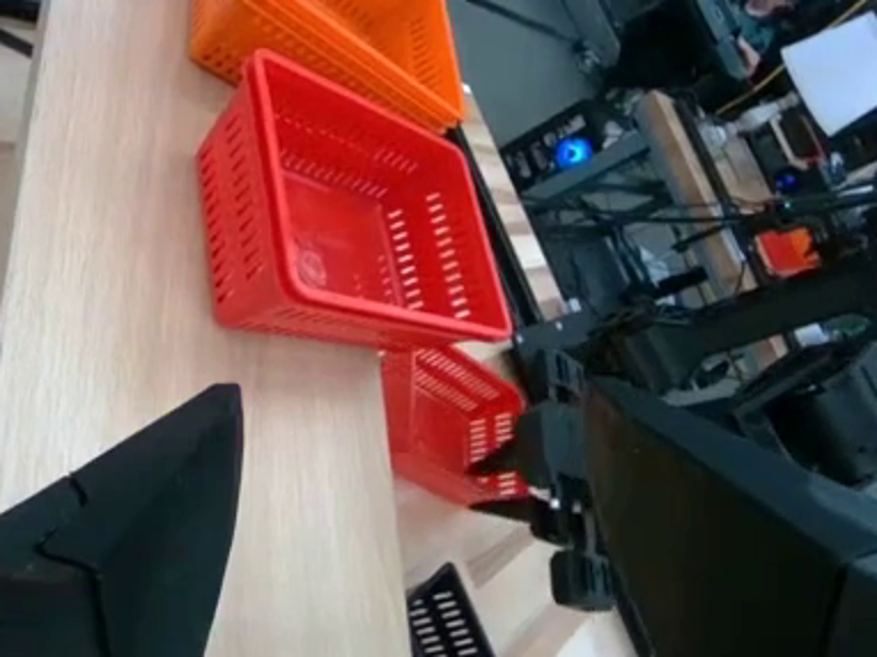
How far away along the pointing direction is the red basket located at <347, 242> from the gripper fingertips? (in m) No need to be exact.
0.29 m
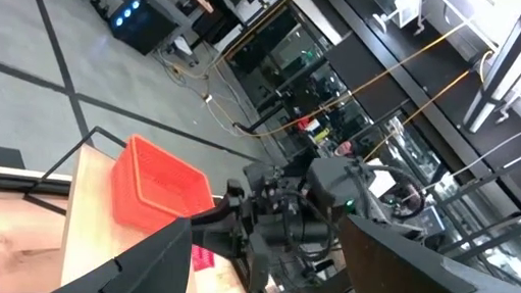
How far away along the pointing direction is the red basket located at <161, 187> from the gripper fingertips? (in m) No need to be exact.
0.39 m
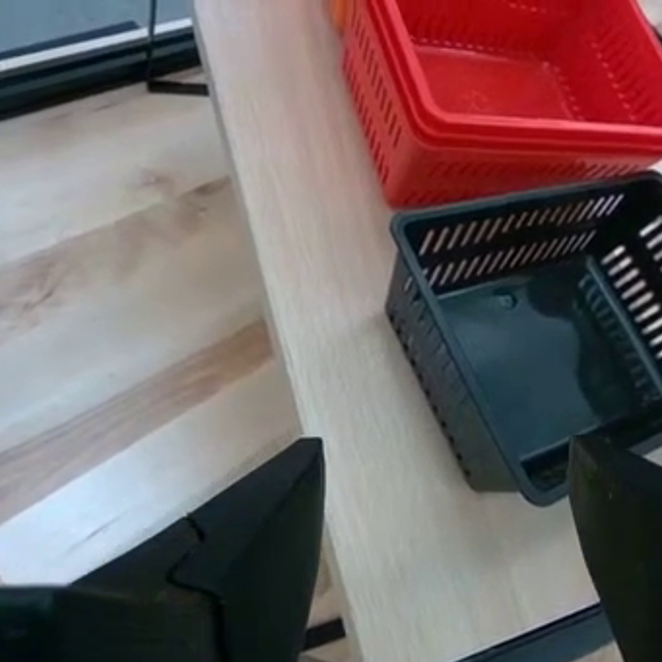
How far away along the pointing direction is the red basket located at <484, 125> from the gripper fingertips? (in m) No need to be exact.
0.16 m
